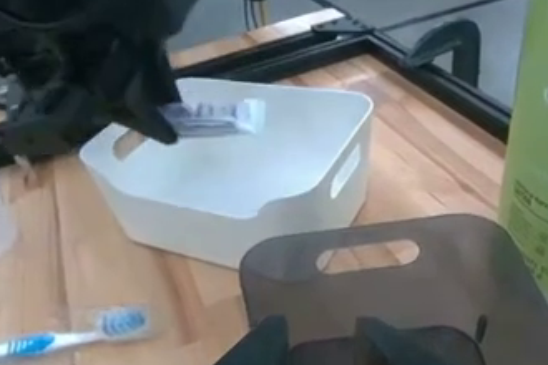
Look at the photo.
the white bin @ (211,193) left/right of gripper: left
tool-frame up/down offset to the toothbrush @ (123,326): 12 cm down
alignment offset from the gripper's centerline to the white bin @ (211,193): 7 cm to the left, then 7 cm down
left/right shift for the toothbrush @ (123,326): 11 cm to the left
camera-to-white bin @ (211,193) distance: 47 cm
